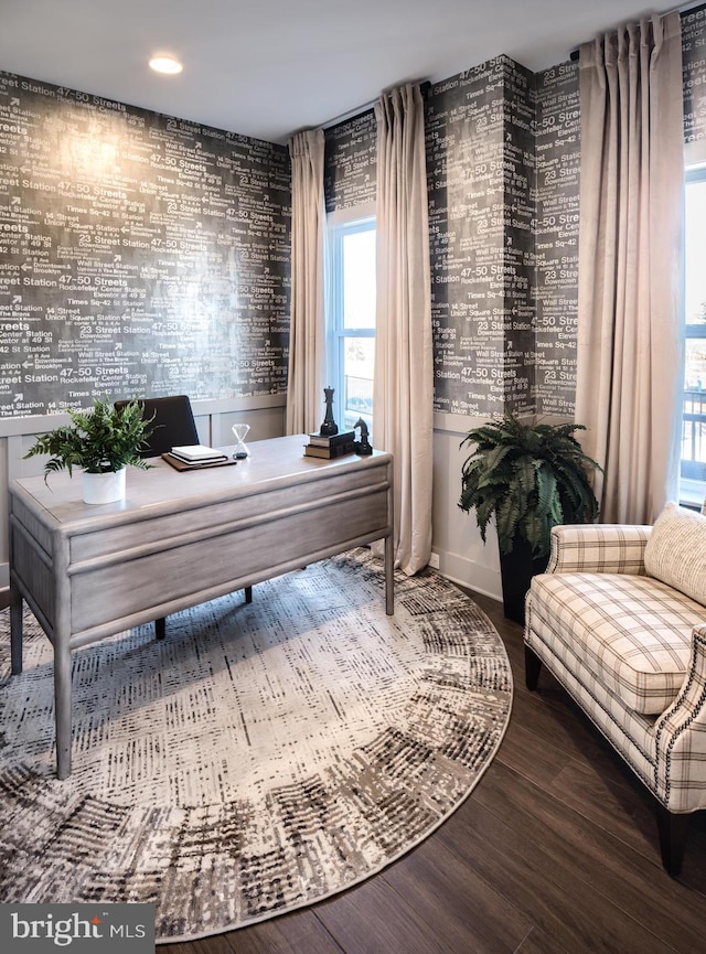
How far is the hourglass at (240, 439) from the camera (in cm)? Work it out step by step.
Opposite edges: (240, 423), (240, 460)
Physical span ~ 16.1 cm
Span in the image = 460 - 423 = 37 px
Focal length ~ 620 px
Distance from the camera = focal length * physical span / span in the image = 620 * 16.1 / 37 = 269.8 cm
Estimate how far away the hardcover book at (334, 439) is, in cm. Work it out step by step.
Opposite edges: (308, 441), (355, 437)
Physical span ~ 20.9 cm
Span in the image = sqrt((355 - 308)**2 + (441 - 437)**2) = 47 px
Distance from the camera = focal length * physical span / span in the image = 620 * 20.9 / 47 = 275.7 cm
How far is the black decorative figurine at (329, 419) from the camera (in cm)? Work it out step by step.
Opposite edges: (329, 387), (329, 437)
Physical span ~ 23.0 cm
Span in the image = 437 - 387 = 50 px
Distance from the camera = focal length * physical span / span in the image = 620 * 23.0 / 50 = 285.2 cm
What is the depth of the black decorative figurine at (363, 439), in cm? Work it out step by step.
Opposite edges: (360, 418), (364, 456)
Physical span ~ 18.1 cm
Span in the image = sqrt((364 - 360)**2 + (456 - 418)**2) = 38 px
Distance from the camera = focal length * physical span / span in the image = 620 * 18.1 / 38 = 295.3 cm
